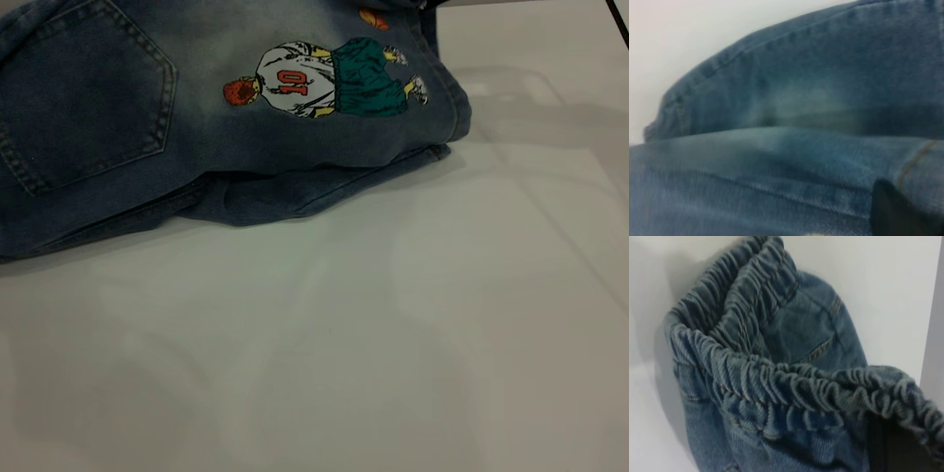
Which sits in front relative to the camera, the surface at [907, 460] or the surface at [897, 310]? -> Out of the surface at [907, 460] and the surface at [897, 310], closest to the camera is the surface at [907, 460].
Checking: how far is the surface at [926, 294] from my camera right now? -> The camera is separated from the surface at [926, 294] by 43.4 centimeters.
How far back from the lens is the surface at [923, 294]? -> Seen from the camera, the surface at [923, 294] lies at a depth of 42.6 centimeters.
Find the depth of the surface at [920, 283]. -> The surface at [920, 283] sits 41.2 centimeters from the camera.
